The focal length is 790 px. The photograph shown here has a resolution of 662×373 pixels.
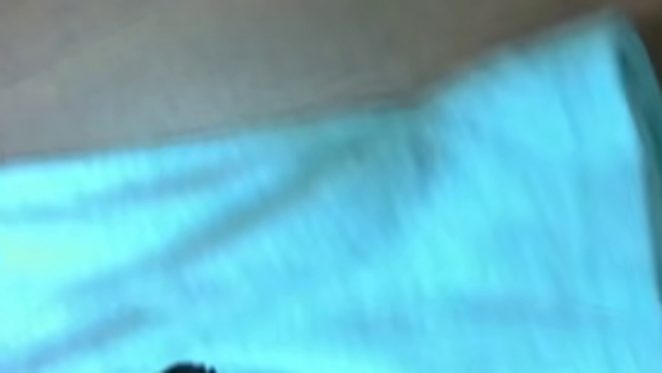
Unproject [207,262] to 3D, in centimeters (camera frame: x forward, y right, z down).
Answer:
(27.2, -3.9, 2.4)

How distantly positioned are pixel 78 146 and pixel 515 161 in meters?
0.163

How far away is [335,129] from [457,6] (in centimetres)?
5.3

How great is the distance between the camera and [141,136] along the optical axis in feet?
0.922

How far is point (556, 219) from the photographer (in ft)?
0.678

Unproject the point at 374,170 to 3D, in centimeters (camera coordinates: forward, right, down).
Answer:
(23.5, 1.4, -0.5)

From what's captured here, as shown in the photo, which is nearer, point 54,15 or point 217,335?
point 217,335

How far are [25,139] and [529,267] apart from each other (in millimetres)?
196

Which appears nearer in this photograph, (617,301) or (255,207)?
(617,301)

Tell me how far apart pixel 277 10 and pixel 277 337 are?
4.05 inches

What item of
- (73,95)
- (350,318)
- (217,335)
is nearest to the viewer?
(350,318)

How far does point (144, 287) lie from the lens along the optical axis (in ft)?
0.941

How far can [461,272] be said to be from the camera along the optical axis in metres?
0.224

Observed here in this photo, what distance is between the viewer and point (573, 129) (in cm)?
20.1

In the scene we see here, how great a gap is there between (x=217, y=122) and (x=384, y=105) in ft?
0.201

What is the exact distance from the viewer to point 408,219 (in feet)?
0.757

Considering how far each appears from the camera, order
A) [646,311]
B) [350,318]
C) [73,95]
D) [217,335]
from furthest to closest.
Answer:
[73,95] > [217,335] > [350,318] > [646,311]

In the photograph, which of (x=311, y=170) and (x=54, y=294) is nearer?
(x=311, y=170)

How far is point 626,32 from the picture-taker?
0.191 m

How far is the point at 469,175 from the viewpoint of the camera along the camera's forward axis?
218mm

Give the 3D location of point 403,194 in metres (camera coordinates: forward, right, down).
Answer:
(0.231, 0.022, 0.002)

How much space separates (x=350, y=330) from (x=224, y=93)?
85 mm

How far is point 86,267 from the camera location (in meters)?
0.300
